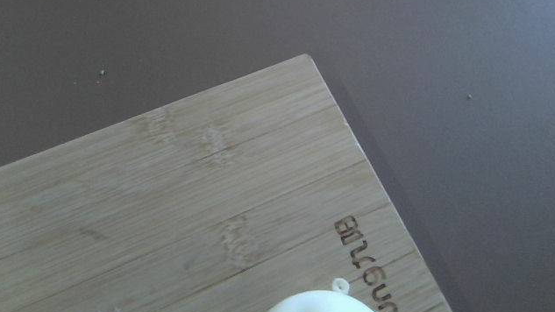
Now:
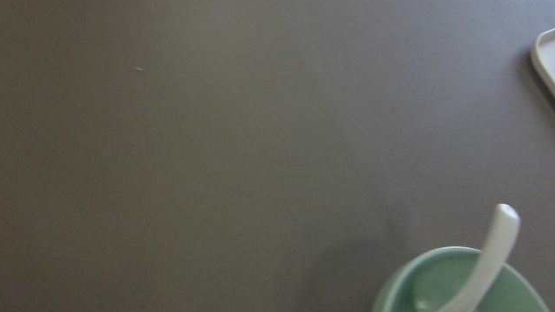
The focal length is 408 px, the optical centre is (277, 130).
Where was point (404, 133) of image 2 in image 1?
out of view
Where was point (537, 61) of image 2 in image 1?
out of view
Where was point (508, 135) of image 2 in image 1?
out of view
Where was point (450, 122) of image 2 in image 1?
out of view
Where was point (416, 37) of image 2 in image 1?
out of view
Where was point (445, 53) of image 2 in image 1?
out of view
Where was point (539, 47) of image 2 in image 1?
out of view
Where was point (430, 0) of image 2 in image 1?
out of view
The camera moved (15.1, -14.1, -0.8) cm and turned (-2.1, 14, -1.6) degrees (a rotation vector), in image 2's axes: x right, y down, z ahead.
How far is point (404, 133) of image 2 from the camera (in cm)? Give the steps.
Match in image 1: out of view, so can't triangulate
Estimated depth ≈ 35.5 cm
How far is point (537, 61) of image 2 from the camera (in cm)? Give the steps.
Match in image 1: out of view, so can't triangulate
Estimated depth ≈ 43.1 cm
